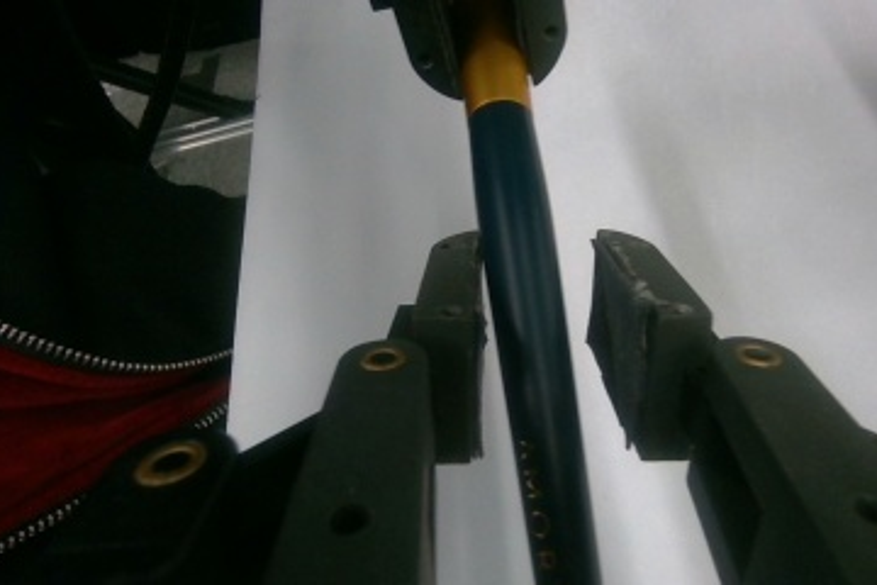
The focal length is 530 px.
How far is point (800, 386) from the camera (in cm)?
6.8
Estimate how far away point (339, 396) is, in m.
0.066
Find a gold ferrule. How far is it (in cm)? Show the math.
Position in the image: (495, 81)
Edge pixels: (463, 58), (519, 51)
Size in the image = √((519 − 463)² + (58 − 51)²) = 56 px
Real size ≈ 1.0 cm
Distance from the camera = focal length × real size ÷ size in the image = 530 × 1.0 ÷ 56 = 9.5 cm
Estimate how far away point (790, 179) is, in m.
0.188
